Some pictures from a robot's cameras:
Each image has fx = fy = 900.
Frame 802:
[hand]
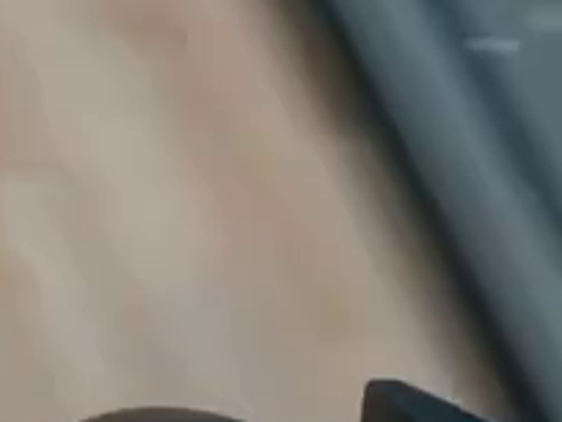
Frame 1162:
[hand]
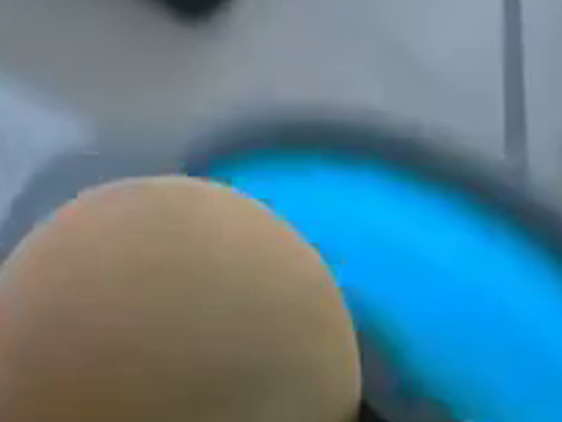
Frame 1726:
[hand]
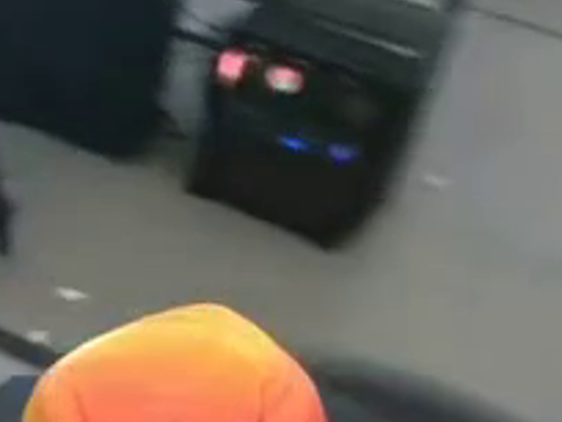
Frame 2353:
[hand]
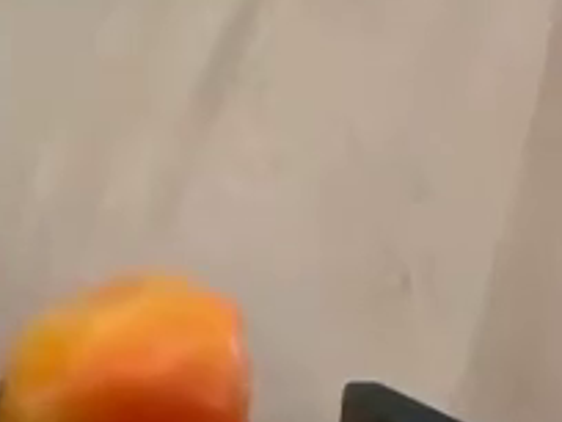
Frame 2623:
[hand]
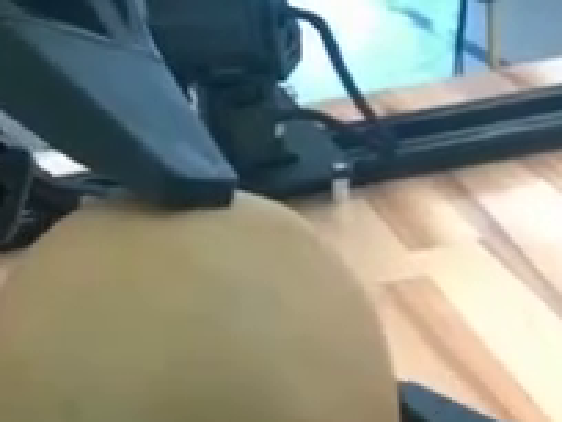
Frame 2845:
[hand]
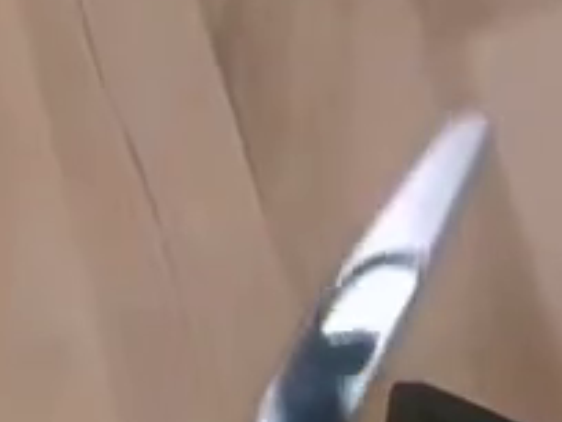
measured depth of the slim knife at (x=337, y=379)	0.20 m
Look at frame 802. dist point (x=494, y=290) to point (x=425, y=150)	0.06 m
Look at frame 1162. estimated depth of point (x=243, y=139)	0.27 m
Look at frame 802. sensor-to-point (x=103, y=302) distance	0.30 m
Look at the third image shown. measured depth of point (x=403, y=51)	2.40 m
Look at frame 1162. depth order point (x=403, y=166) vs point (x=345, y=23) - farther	point (x=345, y=23)
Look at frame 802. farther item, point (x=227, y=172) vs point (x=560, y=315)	point (x=560, y=315)
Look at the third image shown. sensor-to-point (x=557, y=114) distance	3.75 m
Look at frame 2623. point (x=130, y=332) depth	0.08 m
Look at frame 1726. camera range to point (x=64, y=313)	1.95 m
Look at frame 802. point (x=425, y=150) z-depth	0.38 m
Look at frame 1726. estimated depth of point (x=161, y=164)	2.62 m
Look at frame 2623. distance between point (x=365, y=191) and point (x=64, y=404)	0.58 m
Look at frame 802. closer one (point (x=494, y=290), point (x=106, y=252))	point (x=106, y=252)
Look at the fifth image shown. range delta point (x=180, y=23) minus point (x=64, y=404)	0.49 m
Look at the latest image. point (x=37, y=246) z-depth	0.22 m
